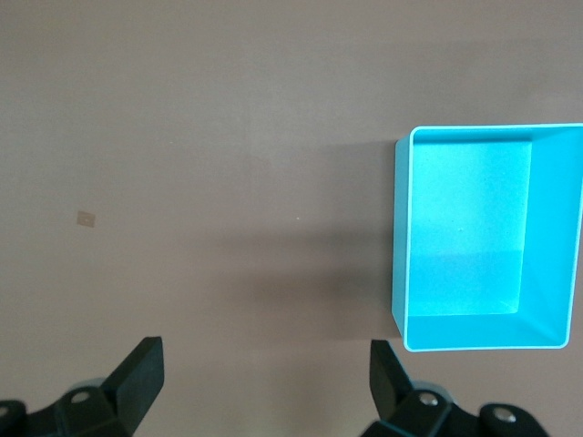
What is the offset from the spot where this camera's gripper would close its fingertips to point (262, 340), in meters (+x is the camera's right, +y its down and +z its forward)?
(-0.043, 0.152, 0.451)

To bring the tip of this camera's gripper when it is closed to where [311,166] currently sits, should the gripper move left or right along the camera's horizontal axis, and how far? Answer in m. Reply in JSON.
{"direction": "right", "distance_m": 0.039}

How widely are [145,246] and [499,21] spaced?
67.0cm

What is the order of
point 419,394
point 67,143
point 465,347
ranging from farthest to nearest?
point 67,143 > point 465,347 > point 419,394

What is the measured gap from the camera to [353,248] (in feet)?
1.938

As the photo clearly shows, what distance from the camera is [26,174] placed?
0.575m

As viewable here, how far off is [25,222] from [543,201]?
0.841 metres

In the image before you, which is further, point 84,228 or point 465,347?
point 84,228

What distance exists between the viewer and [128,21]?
0.541 metres

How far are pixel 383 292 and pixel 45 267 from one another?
0.580m

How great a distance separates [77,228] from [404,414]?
0.629m

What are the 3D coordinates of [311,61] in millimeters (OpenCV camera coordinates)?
(28, -248, 549)

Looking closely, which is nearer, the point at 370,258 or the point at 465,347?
the point at 465,347

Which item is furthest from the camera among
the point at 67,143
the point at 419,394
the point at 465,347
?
the point at 67,143

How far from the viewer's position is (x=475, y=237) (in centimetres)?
58.6

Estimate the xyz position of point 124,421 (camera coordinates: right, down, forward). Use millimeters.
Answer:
(-56, 67, 115)

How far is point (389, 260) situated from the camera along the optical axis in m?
0.594

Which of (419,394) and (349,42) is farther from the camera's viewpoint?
(349,42)

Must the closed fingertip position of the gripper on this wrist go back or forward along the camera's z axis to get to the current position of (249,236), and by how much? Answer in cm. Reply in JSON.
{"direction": "forward", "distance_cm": 42.5}

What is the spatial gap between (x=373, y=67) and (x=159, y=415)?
706mm

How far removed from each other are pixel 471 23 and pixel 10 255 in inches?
33.17

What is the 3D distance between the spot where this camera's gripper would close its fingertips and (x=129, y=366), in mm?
62

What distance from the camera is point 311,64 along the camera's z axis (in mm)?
550

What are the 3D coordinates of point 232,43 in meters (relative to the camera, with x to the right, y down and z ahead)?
(-0.095, -0.275, 0.545)

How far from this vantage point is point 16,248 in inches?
23.34

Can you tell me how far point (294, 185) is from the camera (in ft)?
1.891

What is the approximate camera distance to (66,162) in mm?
573
